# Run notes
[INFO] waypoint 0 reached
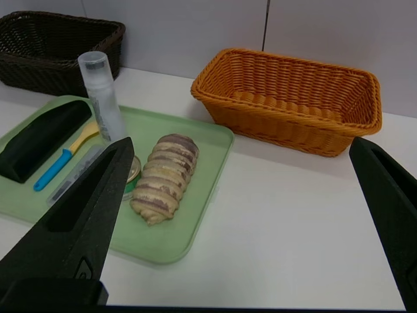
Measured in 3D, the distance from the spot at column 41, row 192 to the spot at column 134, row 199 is 146 millimetres.
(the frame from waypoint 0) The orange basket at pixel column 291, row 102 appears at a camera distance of 572 millimetres.
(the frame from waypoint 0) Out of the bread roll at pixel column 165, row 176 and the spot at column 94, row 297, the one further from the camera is the bread roll at pixel column 165, row 176.
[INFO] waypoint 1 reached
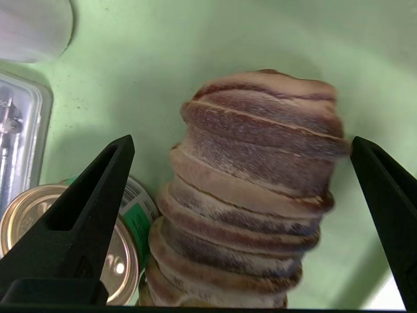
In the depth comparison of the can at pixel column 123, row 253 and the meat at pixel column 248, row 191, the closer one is the meat.
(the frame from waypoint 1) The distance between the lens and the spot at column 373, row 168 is 105 millimetres.
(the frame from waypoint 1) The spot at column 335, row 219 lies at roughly 142 millimetres from the camera.
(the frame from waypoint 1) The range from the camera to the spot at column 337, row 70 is 128 millimetres.
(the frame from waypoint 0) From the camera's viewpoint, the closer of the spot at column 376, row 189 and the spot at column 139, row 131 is the spot at column 376, row 189.
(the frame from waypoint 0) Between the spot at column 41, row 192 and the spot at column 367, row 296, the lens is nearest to the spot at column 367, row 296.
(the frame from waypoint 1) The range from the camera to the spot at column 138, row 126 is 147 millimetres.
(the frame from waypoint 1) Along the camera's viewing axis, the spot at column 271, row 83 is 103 millimetres out.
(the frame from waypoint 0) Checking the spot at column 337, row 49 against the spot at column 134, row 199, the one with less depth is the spot at column 134, row 199.
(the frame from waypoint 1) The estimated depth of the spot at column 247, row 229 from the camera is 100 millimetres.
